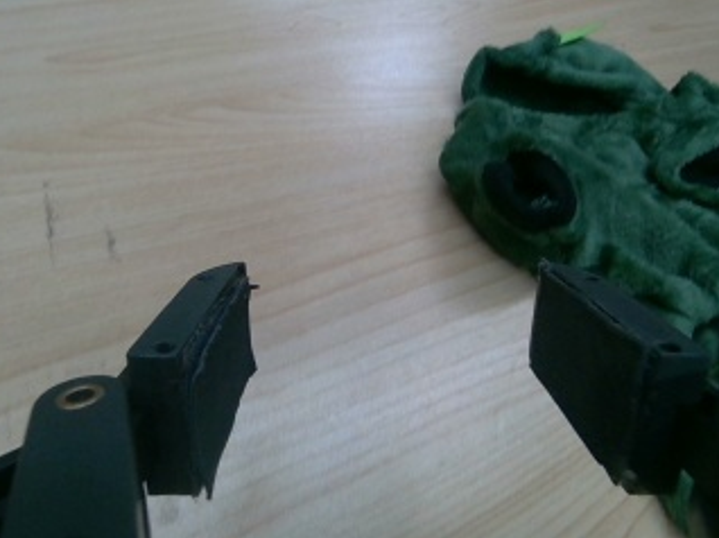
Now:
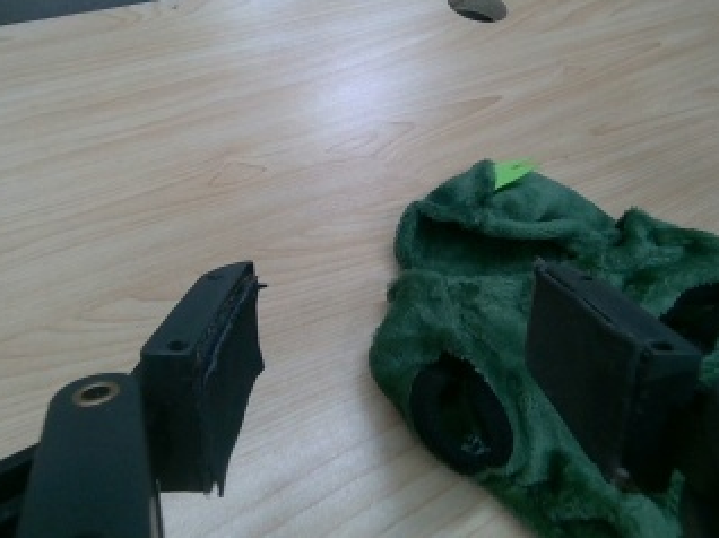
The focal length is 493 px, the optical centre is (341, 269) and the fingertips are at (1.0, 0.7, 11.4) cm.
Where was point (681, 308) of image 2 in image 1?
out of view
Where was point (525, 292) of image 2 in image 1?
[583, 131]
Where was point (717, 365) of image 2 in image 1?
out of view
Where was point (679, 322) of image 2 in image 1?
out of view
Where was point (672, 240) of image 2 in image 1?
out of view
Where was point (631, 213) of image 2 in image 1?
[688, 76]
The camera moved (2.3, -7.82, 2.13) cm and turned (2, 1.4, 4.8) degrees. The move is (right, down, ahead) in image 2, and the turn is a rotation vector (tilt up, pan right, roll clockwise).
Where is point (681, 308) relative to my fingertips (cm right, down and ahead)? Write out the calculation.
In image 1: out of view, so can't triangulate
Estimated depth ≈ 20.5 cm
Right of the camera ≈ 14.3 cm
Down from the camera ≈ 1.6 cm
Offset = (right, down, depth) - fingertips = (14.3, 1.6, 20.5) - (1.0, 0.7, 11.4) = (13.3, 0.9, 9.1) cm
If I closed now, would that point be between the fingertips? no
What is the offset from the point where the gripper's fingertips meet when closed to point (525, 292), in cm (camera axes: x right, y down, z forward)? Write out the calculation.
In image 1: (583, 131)
Lens distortion: small
Corrected for the turn = (583, 131) rotated by (-2, -1.4, -4.8) degrees = (555, 132)
Shift in y = 132 - 292 = -160 px
Pixels from centre = 132 - 269 = -137 px
Depth = (focal length × move down - pixels from centre × move ahead) / shift = (493 × (-7.82) - (-137) × 2.13) / (-160) = (-3855.26 - (-291.81)) / (-160) = -3563.45 / (-160) = 22.3 cm
Right of the camera = (x - centre x) × depth / focal length = (525 - 341) × 22.3 / 493 = 8.3 cm
Down from the camera = (y - centre y) × depth / focal length = (292 - 269) × 22.3 / 493 = 1.0 cm
Offset = (right, down, depth) - fingertips = (8.3, 1.0, 22.3) - (1.0, 0.7, 11.4) = (7.3, 0.3, 10.9) cm
If I closed now, would that point be between the fingertips? no
